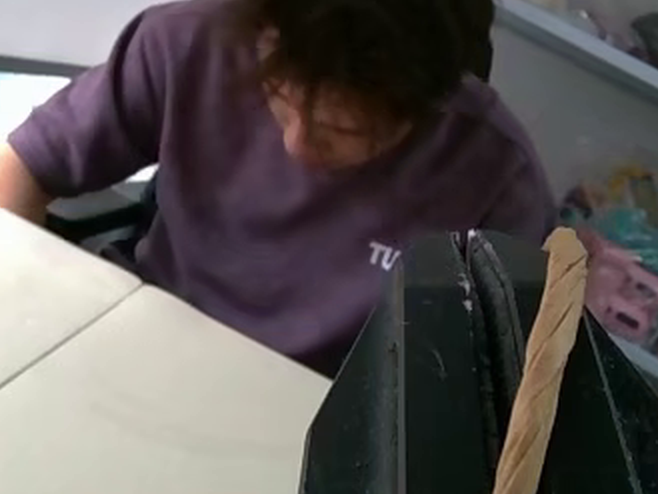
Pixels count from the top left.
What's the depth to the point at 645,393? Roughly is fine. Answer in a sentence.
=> It's about 0.07 meters away.
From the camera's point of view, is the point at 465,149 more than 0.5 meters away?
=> yes
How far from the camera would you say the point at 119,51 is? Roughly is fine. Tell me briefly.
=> 0.82 meters or so.
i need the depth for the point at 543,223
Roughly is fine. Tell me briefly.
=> Maybe 0.78 meters.
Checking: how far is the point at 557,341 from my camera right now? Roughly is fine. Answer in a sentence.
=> The depth is 0.07 meters.
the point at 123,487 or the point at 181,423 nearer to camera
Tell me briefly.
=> The point at 123,487, I think.
